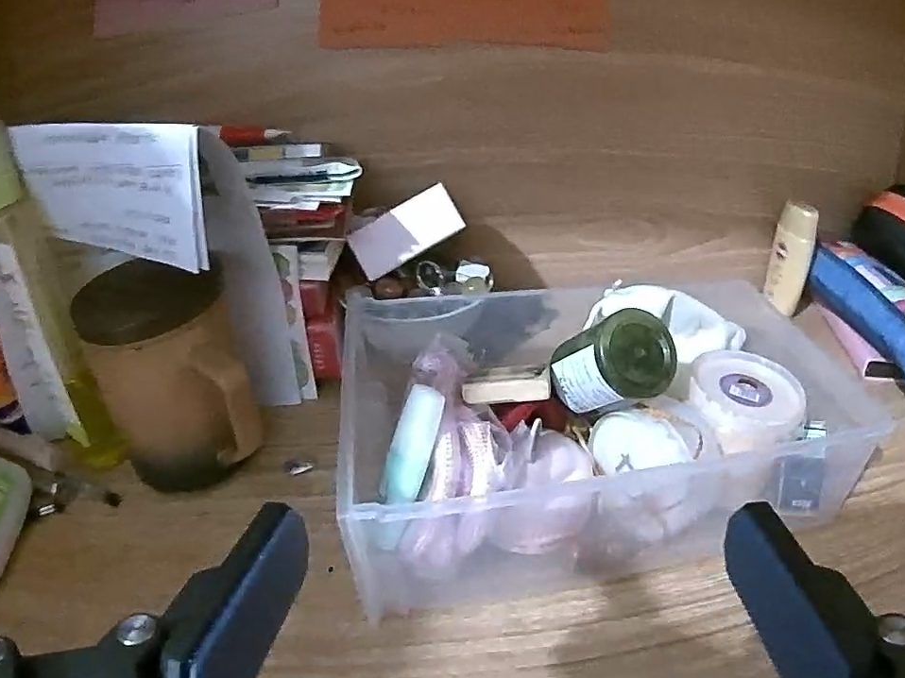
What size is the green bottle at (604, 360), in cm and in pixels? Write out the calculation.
Real size ≈ 5.7 cm
Edges: (551, 374), (673, 343)
Size in the image = √((673 − 551)² + (374 − 343)²) = 126 px
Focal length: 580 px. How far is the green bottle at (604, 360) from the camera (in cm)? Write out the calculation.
Distance = focal length × real size ÷ size in the image = 580 × 5.7 ÷ 126 = 26.2 cm
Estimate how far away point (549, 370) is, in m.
0.27
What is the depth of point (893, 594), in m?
0.23
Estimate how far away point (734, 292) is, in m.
0.36
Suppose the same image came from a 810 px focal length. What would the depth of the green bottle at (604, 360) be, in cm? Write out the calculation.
Distance = focal length × real size ÷ size in the image = 810 × 5.7 ÷ 126 = 36.6 cm
